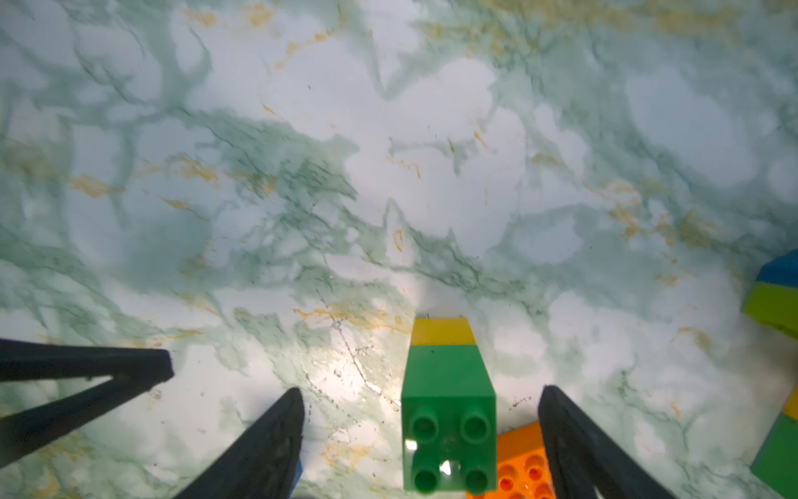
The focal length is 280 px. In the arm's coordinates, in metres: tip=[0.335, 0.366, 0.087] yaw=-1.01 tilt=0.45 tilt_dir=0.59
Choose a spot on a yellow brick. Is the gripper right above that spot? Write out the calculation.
Yellow brick: pixel (433, 331)
Spot straight below the gripper: (416, 403)
Offset right in the picture: about 0.008 m
Offset up in the picture: about 0.008 m
Picture right, in the arm's axes = (cos(yaw), sin(yaw)) = (cos(-1.01), sin(-1.01)) = (0.532, -0.847)
Picture up, in the arm's axes = (-sin(yaw), cos(yaw)) = (0.847, 0.532)
Move = offset right * picture right + offset up * picture up = 0.008 * (0.532, -0.847) + 0.008 * (0.847, 0.532) = (0.011, -0.003) m
New position = tip + move = (0.335, 0.366) + (0.011, -0.003) = (0.346, 0.363) m
Length of the move = sqrt(0.011^2 + (-0.003)^2) = 0.011 m
Lined up (within 0.02 m)? 0.011 < 0.02, so yes
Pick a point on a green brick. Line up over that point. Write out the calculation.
Green brick: pixel (447, 389)
Spot straight below the gripper: (416, 403)
Offset right in the picture: about 0.010 m
Offset up in the picture: about 0.005 m
Picture right, in the arm's axes = (cos(yaw), sin(yaw)) = (cos(-1.01), sin(-1.01)) = (0.532, -0.847)
Picture up, in the arm's axes = (-sin(yaw), cos(yaw)) = (0.847, 0.532)
Move = offset right * picture right + offset up * picture up = 0.010 * (0.532, -0.847) + 0.005 * (0.847, 0.532) = (0.010, -0.006) m
New position = tip + move = (0.335, 0.366) + (0.010, -0.006) = (0.345, 0.360) m
Length of the move = sqrt(0.010^2 + (-0.006)^2) = 0.012 m
Lined up before moving (within 0.02 m)? 0.012 < 0.02, so yes
